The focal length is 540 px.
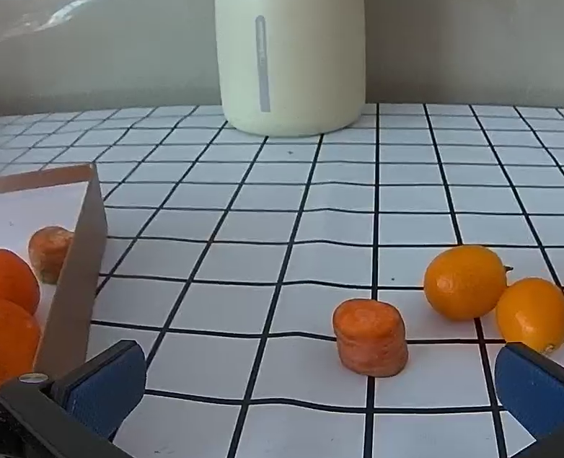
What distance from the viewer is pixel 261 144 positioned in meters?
0.44

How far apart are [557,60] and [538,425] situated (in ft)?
1.68

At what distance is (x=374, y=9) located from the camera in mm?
513

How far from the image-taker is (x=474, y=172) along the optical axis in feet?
1.21

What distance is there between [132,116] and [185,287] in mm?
328

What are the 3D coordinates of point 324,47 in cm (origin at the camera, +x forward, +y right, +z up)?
(42.0, 3.4, 14.7)

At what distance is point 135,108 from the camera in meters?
0.57

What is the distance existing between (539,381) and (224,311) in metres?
0.17

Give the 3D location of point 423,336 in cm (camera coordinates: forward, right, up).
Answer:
(22.3, 6.0, -4.6)

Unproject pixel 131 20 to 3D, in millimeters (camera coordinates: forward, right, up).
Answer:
(564, -173, 234)

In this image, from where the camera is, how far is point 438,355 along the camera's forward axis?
21.1 centimetres

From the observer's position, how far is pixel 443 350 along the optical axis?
0.700 feet

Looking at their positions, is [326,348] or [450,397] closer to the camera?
[450,397]

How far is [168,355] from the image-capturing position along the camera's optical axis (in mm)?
225

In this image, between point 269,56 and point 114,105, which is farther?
point 114,105

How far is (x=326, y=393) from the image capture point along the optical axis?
199 mm

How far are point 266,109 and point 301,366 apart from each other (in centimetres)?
27.2

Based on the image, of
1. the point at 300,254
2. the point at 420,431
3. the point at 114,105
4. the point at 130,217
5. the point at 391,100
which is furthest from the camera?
the point at 114,105

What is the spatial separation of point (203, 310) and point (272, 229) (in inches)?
3.18

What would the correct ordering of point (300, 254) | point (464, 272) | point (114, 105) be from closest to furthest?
point (464, 272)
point (300, 254)
point (114, 105)

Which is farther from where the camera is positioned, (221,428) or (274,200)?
(274,200)

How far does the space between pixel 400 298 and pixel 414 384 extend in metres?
0.06

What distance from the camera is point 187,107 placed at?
21.76 inches
